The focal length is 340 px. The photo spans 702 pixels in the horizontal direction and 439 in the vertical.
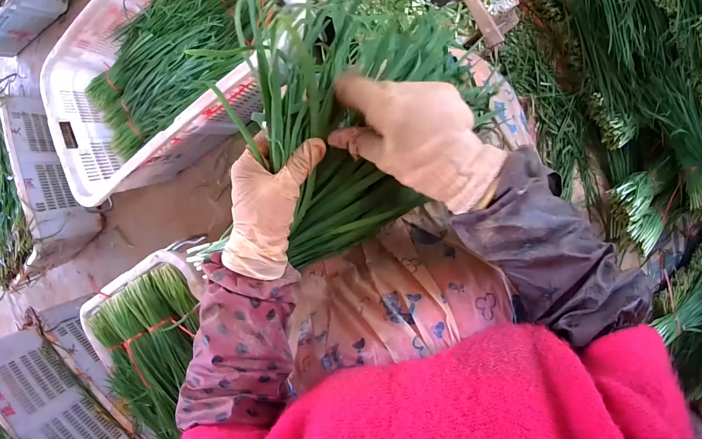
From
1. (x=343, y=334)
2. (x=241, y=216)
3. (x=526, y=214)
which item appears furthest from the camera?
(x=343, y=334)

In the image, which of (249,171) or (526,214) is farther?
(249,171)

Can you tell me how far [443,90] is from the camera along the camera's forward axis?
0.830 feet

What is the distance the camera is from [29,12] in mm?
760

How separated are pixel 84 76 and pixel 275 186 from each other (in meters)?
0.947

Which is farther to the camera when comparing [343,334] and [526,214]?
[343,334]

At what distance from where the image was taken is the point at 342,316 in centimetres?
36.1

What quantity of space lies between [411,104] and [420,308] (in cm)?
18.3

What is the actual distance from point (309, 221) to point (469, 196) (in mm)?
167

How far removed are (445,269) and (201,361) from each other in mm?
260

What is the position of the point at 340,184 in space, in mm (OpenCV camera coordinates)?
(-10, -35, 334)

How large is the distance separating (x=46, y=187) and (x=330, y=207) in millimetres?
1082

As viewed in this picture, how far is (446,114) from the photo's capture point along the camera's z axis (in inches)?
9.71

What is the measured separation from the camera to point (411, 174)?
0.262 meters

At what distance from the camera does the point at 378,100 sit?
24.3 cm

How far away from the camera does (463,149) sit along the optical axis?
248 millimetres

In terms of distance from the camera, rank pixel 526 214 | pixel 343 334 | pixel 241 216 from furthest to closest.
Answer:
pixel 343 334, pixel 241 216, pixel 526 214

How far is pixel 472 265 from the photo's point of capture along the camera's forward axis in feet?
1.104

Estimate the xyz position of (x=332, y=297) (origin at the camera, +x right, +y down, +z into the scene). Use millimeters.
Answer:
(-20, 91, 391)

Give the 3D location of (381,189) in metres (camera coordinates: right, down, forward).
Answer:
(0.031, -0.029, 0.337)

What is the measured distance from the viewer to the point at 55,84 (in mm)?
618

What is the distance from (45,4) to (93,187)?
1.086 m
